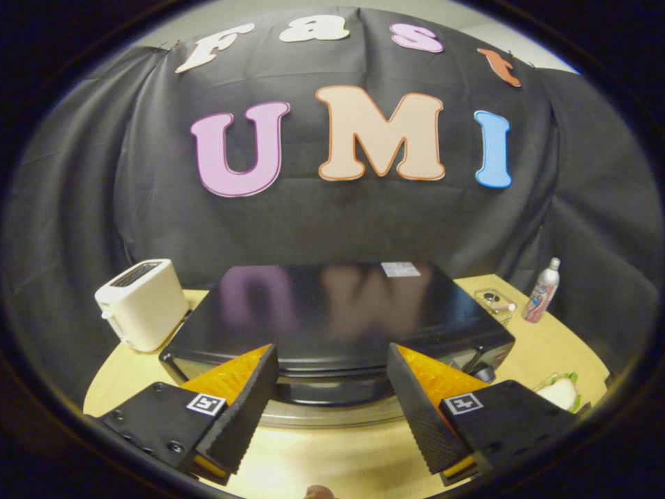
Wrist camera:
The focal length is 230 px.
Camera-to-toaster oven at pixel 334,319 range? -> The toaster oven at pixel 334,319 is at a depth of 209 millimeters.
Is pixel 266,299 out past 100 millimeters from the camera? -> Yes.
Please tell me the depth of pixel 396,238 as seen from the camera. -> The distance between the camera and pixel 396,238 comes out to 622 millimeters.
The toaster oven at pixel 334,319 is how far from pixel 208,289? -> Measured in 3D, the distance from pixel 208,289 to the toaster oven at pixel 334,319 is 613 millimeters.
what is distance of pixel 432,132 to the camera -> From where the picture was taken, pixel 432,132 is about 502 millimeters away.
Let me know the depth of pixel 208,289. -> The distance from the camera to pixel 208,289 is 658 millimeters.
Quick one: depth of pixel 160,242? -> The distance from the camera to pixel 160,242 is 586 millimeters.
